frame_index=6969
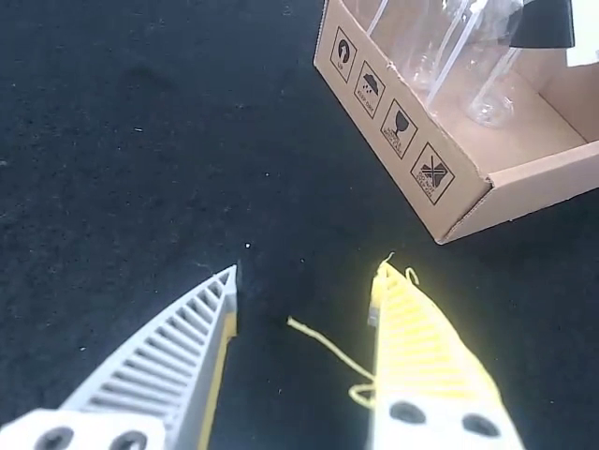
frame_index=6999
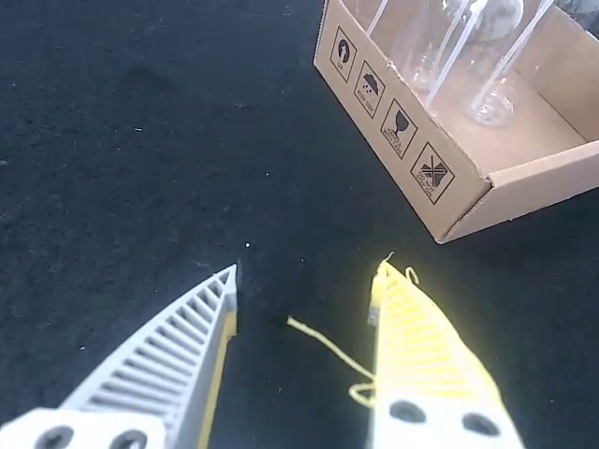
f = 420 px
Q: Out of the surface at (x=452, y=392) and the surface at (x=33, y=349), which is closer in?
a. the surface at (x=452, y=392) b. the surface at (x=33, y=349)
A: a
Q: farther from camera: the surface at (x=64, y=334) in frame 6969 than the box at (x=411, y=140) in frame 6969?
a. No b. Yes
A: a
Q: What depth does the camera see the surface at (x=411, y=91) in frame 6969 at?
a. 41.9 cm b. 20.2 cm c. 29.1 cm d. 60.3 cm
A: b
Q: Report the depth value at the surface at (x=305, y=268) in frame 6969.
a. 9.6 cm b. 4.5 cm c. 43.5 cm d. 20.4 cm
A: d
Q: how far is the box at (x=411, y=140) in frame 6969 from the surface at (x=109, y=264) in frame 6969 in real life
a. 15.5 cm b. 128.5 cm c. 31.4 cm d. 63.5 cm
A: a
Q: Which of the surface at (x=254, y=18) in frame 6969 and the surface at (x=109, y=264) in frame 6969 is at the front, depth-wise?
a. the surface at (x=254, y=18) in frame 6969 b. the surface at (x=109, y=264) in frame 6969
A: b
